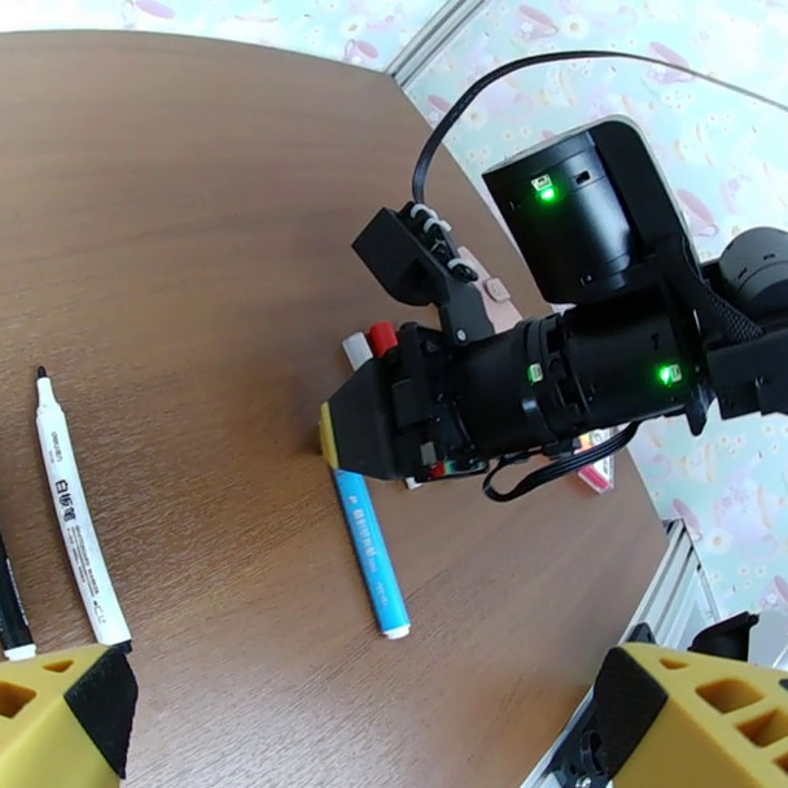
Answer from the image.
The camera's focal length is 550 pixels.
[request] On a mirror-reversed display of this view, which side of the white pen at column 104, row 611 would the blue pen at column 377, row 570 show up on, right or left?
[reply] left
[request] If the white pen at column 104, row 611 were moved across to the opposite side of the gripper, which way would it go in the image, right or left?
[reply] right
